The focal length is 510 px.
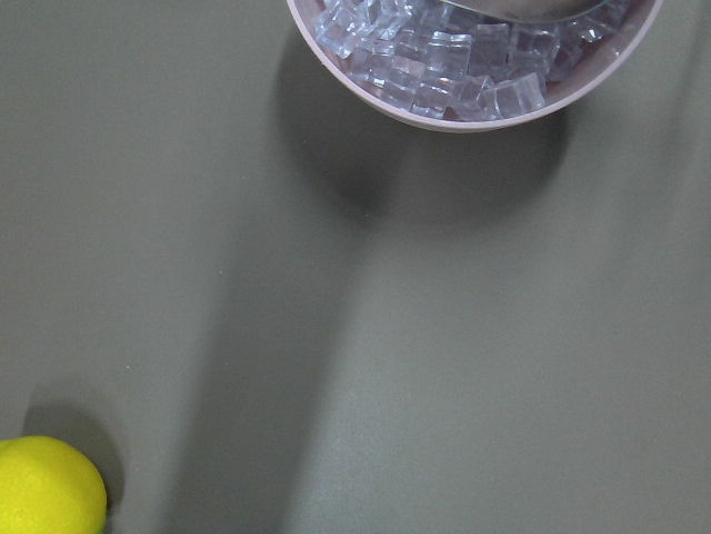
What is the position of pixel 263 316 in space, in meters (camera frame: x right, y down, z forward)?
(-0.066, 0.036, 0.362)

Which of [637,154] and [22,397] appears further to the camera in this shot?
[22,397]

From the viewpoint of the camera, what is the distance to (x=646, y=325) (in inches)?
13.66

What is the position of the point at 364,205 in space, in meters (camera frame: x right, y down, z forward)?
(0.006, -0.042, 0.356)

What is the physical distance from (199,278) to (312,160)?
11.5cm

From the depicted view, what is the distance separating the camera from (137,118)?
364 mm

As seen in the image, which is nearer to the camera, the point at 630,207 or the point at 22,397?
the point at 630,207

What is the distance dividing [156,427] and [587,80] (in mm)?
352

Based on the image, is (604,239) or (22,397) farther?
(22,397)

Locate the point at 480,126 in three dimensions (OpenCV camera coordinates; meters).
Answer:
(0.062, -0.069, 0.256)

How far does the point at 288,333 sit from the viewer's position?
361 mm

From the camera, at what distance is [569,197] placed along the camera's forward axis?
34.8 cm

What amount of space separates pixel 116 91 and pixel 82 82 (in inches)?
1.01

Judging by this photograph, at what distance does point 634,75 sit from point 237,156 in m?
0.276

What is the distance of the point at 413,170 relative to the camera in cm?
35.4

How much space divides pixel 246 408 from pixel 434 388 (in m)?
0.134

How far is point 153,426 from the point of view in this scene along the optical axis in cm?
36.8

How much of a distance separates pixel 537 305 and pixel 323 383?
0.157m

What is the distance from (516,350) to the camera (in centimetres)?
35.2

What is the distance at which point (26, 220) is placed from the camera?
1.216 feet

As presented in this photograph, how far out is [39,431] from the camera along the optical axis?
14.70 inches
